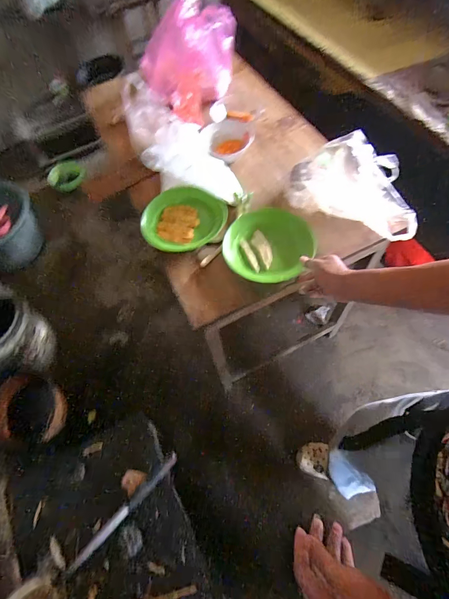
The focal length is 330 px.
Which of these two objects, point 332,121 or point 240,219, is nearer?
point 240,219

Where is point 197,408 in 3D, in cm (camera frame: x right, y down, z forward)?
(-11.1, 44.9, 133.8)

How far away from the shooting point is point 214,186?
0.845 m

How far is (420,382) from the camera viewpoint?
1.389 metres

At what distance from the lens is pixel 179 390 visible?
1.361 metres

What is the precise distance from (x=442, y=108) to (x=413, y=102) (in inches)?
3.63

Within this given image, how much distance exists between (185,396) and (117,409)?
302 millimetres

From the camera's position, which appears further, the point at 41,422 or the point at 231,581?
the point at 41,422

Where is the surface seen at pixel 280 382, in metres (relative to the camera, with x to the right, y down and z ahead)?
(0.240, 0.357, 1.397)

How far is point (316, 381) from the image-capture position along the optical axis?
140.0cm

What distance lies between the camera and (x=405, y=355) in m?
1.442

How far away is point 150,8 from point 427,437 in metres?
2.643

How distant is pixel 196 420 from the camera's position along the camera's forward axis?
1322 mm

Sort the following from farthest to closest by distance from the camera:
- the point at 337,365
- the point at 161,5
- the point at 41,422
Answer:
the point at 161,5 > the point at 337,365 > the point at 41,422

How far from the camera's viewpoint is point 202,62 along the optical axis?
40.50 inches

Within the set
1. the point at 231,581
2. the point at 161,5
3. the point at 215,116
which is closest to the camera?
the point at 231,581

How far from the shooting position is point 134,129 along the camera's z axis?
904 mm

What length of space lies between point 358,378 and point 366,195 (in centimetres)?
89.6

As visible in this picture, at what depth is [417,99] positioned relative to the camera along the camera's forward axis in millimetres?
1042

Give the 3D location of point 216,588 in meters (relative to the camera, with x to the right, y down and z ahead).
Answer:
(-0.019, 0.688, 0.774)

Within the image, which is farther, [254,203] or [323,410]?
[323,410]

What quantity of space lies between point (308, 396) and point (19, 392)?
116.8cm

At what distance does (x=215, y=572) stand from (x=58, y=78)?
104.98 inches
